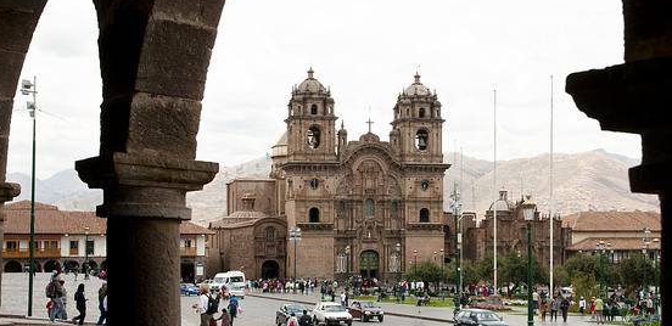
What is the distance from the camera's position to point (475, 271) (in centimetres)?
6259

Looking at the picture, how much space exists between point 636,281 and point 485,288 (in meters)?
8.26

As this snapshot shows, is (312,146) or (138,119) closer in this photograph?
(138,119)

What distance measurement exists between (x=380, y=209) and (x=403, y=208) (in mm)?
1753

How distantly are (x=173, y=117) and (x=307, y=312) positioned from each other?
85.3 feet

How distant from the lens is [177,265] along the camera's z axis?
171 inches

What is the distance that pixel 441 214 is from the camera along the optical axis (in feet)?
253

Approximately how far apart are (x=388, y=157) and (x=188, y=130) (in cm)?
7209

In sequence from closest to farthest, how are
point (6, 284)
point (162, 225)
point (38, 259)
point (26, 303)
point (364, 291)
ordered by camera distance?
point (162, 225)
point (26, 303)
point (6, 284)
point (364, 291)
point (38, 259)

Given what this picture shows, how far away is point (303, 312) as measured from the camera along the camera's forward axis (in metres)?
29.7

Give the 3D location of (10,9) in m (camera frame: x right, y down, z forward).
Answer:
(-1.79, -0.85, 5.73)

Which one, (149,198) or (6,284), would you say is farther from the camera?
(6,284)

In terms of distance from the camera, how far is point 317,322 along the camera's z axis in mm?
32077

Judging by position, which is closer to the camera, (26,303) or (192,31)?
(192,31)

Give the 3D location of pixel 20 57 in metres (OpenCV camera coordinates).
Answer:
(-1.83, -0.61, 6.05)

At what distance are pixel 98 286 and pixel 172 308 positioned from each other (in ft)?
134

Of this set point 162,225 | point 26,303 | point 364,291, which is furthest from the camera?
point 364,291

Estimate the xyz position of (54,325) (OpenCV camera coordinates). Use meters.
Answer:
(-5.06, 2.92, 18.78)

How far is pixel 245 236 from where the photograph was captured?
258 ft

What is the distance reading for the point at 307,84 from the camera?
76.3 m

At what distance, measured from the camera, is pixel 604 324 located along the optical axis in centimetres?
3358

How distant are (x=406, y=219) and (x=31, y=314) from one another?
55.0m

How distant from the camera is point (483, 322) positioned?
28.5 meters
